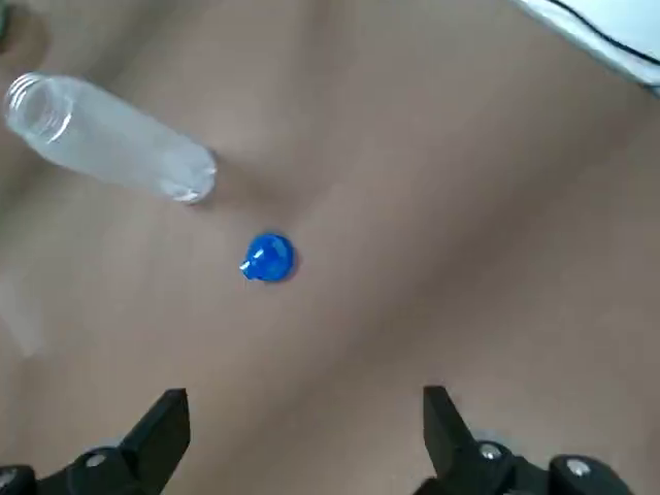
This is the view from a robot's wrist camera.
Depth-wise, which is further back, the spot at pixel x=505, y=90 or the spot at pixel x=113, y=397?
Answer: the spot at pixel x=113, y=397
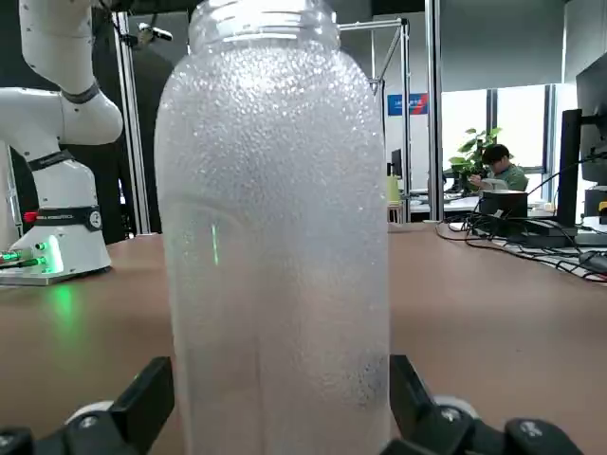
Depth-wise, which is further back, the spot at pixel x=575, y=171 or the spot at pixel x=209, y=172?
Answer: the spot at pixel x=575, y=171
